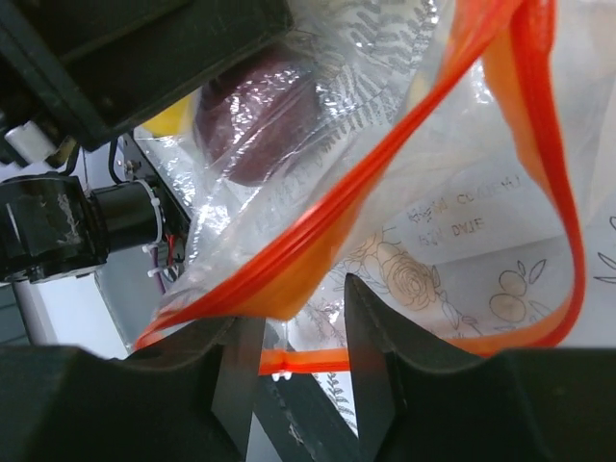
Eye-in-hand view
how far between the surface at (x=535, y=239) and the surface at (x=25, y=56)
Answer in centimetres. It's about 15.7 centimetres.
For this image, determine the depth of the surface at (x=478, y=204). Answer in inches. I'd say 5.3 inches.
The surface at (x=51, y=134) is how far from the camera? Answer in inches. I'd estimate 3.9 inches.
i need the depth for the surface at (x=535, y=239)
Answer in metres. Maybe 0.123 metres.
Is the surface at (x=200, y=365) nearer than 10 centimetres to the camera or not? yes
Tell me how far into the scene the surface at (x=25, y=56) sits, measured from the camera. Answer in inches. That's 3.8 inches.
